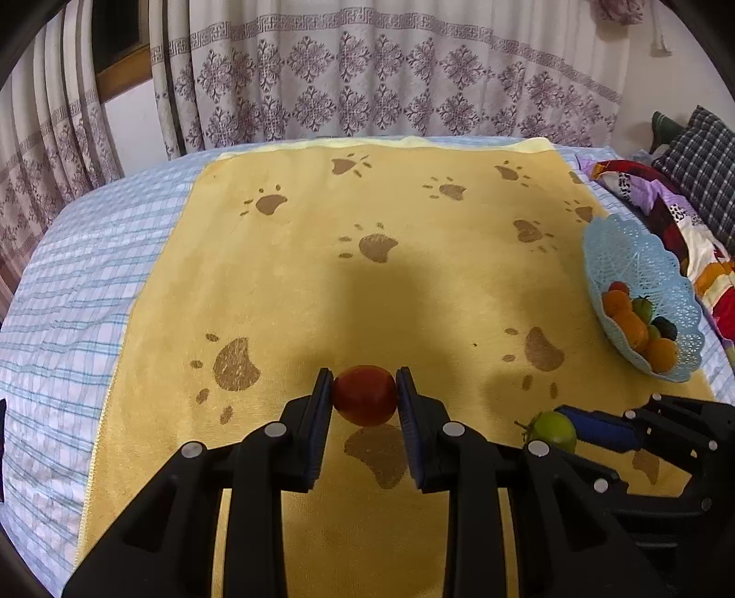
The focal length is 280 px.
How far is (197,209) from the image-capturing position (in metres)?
0.322

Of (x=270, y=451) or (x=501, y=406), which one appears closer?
(x=270, y=451)

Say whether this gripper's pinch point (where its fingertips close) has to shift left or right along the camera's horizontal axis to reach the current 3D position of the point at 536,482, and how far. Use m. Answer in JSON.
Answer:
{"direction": "right", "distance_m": 0.044}

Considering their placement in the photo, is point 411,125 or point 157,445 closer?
point 157,445

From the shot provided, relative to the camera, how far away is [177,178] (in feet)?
1.245

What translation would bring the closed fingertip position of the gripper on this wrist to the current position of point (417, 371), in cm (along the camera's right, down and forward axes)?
(3.8, 1.4, 6.7)

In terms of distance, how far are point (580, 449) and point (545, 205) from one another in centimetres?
33.3

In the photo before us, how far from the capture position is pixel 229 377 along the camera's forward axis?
18.5 centimetres

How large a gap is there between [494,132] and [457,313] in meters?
0.836

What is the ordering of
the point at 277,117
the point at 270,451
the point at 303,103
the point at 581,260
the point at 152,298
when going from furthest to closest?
the point at 303,103, the point at 277,117, the point at 581,260, the point at 152,298, the point at 270,451

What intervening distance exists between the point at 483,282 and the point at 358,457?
0.615 feet

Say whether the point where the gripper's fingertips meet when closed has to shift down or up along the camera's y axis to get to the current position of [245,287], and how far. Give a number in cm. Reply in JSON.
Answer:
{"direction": "up", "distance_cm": 4.9}

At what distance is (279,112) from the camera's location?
0.576 m

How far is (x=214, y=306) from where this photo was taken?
0.727ft

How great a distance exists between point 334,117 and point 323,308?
2.289 feet

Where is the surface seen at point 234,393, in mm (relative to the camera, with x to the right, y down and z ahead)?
(-92, 63, 179)

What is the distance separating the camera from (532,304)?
9.18 inches

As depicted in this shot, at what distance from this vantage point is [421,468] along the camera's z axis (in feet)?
0.222

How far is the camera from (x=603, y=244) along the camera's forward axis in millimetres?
246

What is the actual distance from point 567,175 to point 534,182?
99mm

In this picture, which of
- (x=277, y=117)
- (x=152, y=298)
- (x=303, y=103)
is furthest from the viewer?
(x=303, y=103)

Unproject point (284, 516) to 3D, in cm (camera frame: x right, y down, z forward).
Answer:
(-4.9, 13.0, 13.2)

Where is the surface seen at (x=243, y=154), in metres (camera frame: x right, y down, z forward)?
(-0.200, -0.246, 0.390)

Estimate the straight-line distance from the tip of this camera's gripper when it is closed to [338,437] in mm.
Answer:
66

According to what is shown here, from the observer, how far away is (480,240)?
28.7cm

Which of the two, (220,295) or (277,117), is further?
(277,117)

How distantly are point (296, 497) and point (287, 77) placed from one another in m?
0.818
